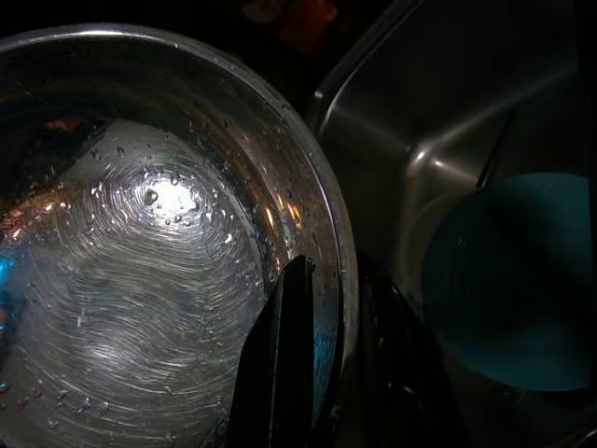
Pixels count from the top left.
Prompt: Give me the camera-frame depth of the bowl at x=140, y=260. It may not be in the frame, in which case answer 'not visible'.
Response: 137 millimeters.

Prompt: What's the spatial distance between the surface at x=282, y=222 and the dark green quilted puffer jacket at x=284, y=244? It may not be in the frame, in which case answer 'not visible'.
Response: not visible

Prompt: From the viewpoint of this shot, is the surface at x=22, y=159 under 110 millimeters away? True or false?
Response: False.

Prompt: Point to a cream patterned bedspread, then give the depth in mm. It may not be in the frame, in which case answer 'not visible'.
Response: not visible

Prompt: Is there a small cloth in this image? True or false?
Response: False.

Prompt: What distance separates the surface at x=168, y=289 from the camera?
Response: 137 millimeters.

